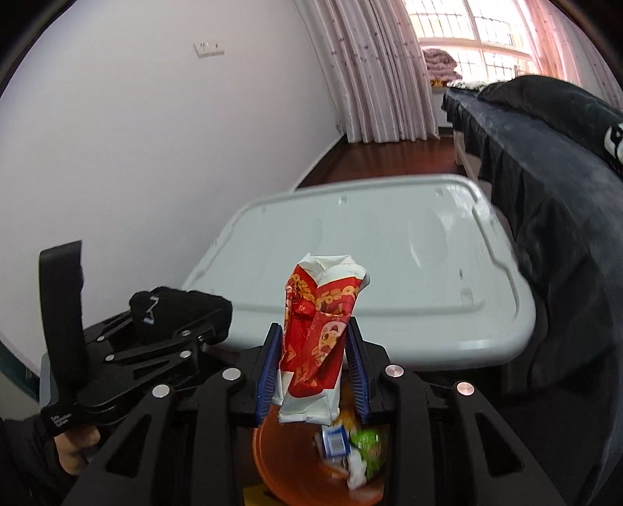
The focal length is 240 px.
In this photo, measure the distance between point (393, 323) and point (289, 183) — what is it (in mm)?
1186

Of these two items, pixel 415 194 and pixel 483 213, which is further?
pixel 415 194

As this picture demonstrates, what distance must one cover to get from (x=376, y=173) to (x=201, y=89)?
1.169m

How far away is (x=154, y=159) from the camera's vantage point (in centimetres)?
58.4

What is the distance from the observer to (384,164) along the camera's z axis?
1.519m

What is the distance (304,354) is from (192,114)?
0.955m

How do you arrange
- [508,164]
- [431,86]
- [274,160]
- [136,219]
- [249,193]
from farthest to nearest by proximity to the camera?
[431,86]
[274,160]
[249,193]
[136,219]
[508,164]

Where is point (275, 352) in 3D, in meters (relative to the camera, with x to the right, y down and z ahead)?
(-0.017, 0.035, 0.098)

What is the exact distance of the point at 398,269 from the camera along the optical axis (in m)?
0.358

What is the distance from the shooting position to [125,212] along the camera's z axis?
0.530 metres

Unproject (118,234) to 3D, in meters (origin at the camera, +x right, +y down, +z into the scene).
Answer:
(-0.566, -0.103, 0.516)

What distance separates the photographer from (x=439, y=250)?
35.6cm

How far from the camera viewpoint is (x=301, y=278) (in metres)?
0.115

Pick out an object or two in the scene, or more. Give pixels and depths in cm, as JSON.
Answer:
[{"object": "orange bin", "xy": [273, 459], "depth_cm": 30.2}, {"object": "crumpled red-and-white paper packet", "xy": [323, 296], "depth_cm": 10.0}]

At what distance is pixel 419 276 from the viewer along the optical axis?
33.4 centimetres

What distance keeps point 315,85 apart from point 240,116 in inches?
38.47

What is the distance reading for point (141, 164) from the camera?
544mm

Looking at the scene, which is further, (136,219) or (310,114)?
(310,114)
